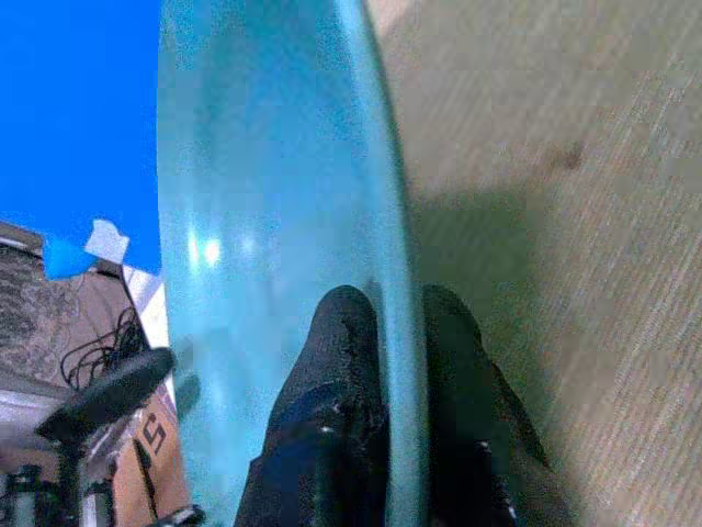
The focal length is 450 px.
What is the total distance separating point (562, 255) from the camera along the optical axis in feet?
0.415

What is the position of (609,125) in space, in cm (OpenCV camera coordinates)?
(7.5, -3.9, 12.8)

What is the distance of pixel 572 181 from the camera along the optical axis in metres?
0.132

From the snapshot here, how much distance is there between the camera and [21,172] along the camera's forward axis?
321 millimetres

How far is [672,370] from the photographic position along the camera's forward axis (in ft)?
0.327

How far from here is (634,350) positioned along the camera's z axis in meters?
0.106

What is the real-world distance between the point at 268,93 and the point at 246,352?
0.330ft

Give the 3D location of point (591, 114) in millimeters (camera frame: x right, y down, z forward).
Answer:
(73, -43, 133)

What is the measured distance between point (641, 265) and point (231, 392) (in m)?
0.152

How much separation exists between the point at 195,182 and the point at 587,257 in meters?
0.154

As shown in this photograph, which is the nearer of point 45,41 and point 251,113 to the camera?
point 251,113

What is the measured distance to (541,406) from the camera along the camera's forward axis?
117 millimetres

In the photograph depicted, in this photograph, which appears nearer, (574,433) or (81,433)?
(574,433)

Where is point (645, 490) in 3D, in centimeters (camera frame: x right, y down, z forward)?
(6.4, 5.0, 9.6)

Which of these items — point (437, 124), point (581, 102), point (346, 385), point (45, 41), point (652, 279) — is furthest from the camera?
point (45, 41)

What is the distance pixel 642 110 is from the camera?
123 millimetres

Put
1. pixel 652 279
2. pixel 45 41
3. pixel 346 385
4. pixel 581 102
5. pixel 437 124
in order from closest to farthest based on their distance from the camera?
pixel 346 385
pixel 652 279
pixel 581 102
pixel 437 124
pixel 45 41

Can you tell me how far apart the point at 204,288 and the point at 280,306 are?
0.064m

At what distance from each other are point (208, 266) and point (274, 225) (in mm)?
63

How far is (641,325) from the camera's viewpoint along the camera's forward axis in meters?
0.107

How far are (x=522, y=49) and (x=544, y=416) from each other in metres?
0.129

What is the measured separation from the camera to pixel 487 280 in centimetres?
14.2
